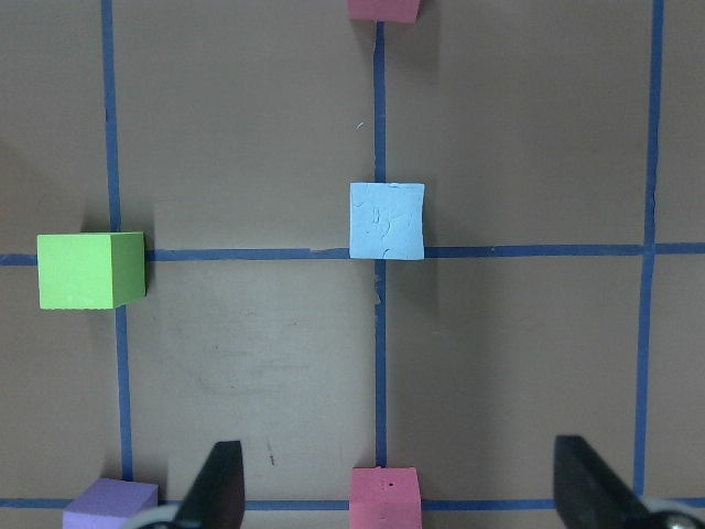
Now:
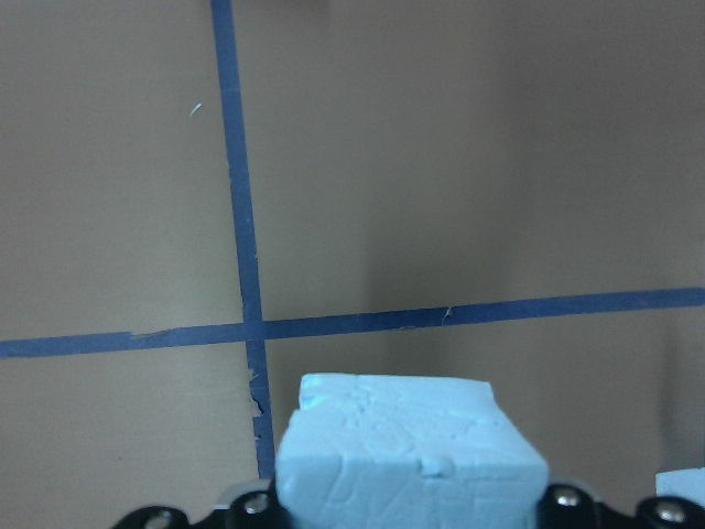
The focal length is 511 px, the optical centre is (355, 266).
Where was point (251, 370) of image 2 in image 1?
[377, 276]
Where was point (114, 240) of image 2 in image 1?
[306, 195]
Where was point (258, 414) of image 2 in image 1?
[378, 302]
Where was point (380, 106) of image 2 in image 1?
[463, 130]
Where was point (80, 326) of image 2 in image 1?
[281, 243]
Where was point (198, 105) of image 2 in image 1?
[361, 123]
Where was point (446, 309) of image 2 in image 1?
[491, 247]
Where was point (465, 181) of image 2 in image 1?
[507, 175]
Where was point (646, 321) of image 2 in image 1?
[605, 262]
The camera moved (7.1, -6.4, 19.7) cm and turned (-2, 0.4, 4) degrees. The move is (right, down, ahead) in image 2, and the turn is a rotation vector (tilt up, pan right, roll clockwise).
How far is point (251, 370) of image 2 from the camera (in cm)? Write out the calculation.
In image 1: (377, 276)
Lens distortion: small
With the camera's turn undone = (377, 276) rotated by (2, -0.4, -4) degrees = (373, 257)
Parallax in x = 373 - 251 = 122 px
Pixels from centre = 373 - 355 = 18 px
Depth = (focal length * move right - pixels from centre * move ahead) / parallax = (511 * 7.1 - 18 * 19.7) / 122 = (3628.1 - 354.6) / 122 = 3273.5 / 122 = 26.8 cm
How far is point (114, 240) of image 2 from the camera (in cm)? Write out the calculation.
In image 1: (306, 195)
Lens distortion: small
With the camera's turn undone = (306, 195) rotated by (2, -0.4, -4) degrees = (297, 180)
Parallax in x = 297 - 114 = 183 px
Pixels from centre = 297 - 355 = -58 px
Depth = (focal length * move right - pixels from centre * move ahead) / parallax = (511 * 7.1 - (-58) * 19.7) / 183 = (3628.1 - (-1142.6)) / 183 = 4770.7 / 183 = 26.1 cm
